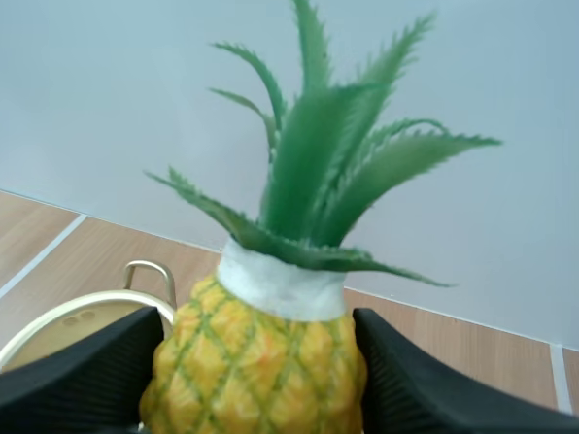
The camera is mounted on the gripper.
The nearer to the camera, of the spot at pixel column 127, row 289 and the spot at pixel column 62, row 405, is the spot at pixel column 62, row 405.
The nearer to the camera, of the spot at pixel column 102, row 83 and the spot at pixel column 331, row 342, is the spot at pixel column 331, row 342.
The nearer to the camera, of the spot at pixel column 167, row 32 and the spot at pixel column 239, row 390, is the spot at pixel column 239, row 390.
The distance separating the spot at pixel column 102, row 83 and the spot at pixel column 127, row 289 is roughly one hundred ninety-three millimetres.
